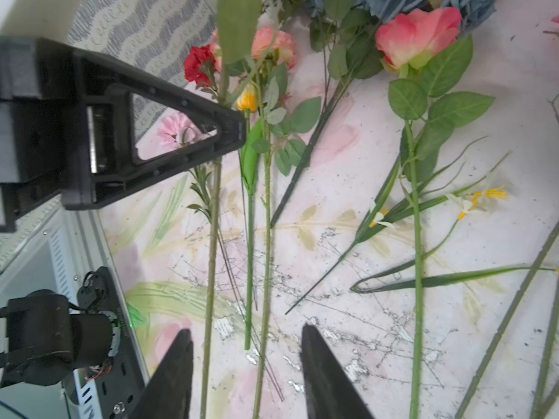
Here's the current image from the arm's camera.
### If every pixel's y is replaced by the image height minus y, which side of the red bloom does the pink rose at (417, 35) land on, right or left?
right

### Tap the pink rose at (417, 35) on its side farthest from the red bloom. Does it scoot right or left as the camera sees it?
left

